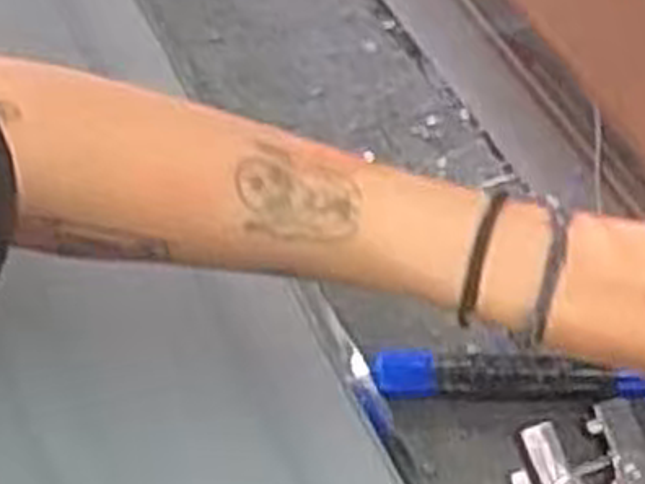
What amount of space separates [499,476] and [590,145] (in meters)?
0.144

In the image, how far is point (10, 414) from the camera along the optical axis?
1.697 ft

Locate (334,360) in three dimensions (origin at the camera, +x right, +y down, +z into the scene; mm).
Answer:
(5, 50, 543)

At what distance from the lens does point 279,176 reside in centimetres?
40.7

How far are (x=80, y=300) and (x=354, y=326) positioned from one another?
0.118 m

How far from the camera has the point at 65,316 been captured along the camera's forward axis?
55.3 centimetres

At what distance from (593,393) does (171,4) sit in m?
0.323

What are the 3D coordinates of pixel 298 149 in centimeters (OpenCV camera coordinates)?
(-0.6, -2.8, 41.4)

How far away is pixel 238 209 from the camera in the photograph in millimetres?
406

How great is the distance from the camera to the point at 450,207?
412 mm

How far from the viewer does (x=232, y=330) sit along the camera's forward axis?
21.61 inches

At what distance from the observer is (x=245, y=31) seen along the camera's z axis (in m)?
0.698

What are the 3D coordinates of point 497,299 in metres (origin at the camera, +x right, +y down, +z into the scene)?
(0.055, 0.018, 0.402)

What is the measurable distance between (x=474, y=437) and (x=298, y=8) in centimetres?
26.6

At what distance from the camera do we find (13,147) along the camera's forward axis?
0.401 meters

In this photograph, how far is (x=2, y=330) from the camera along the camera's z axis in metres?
0.547
